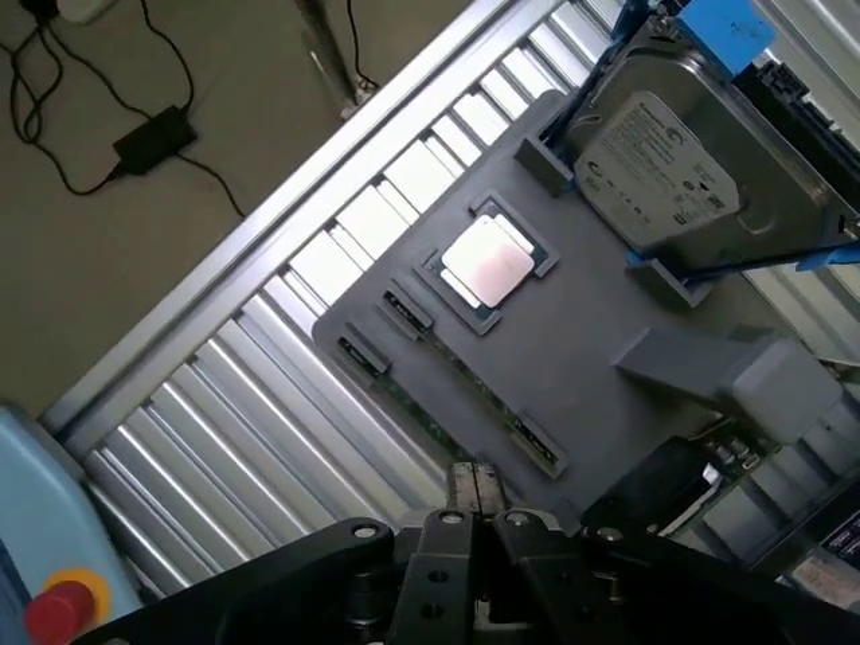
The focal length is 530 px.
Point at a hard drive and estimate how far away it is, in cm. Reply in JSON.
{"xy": [660, 161], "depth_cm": 21.6}
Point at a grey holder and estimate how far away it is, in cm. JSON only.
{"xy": [578, 336], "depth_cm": 31.2}
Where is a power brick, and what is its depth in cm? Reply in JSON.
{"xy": [151, 137], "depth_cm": 113.5}
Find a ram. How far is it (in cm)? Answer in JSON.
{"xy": [430, 426], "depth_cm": 31.5}
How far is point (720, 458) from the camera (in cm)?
24.9
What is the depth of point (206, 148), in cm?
114.4
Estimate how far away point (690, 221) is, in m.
0.23
